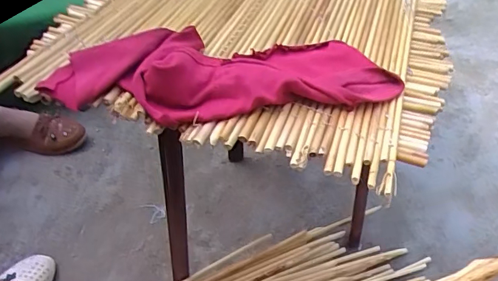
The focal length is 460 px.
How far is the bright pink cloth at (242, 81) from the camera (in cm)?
44.4
